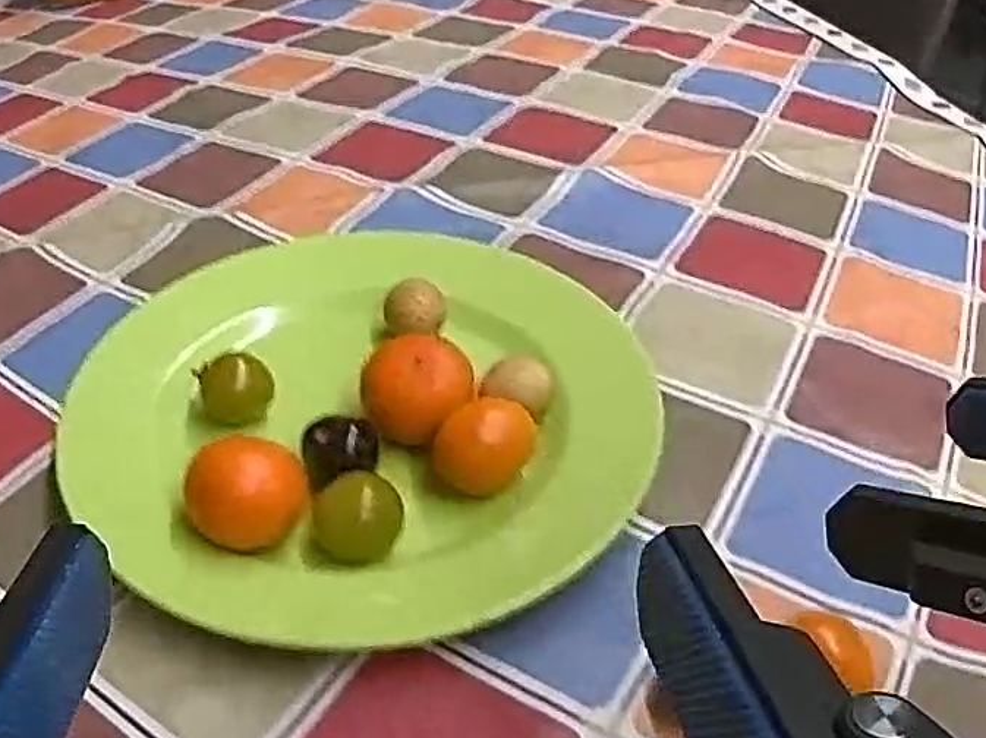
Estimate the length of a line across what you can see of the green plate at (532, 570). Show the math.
True span ≈ 21.4 cm
Edge pixels: (56, 442), (662, 442)
Span in pixels = 662 − 56 = 606 px
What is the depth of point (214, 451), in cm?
27.6
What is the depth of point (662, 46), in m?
0.682
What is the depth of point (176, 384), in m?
0.350
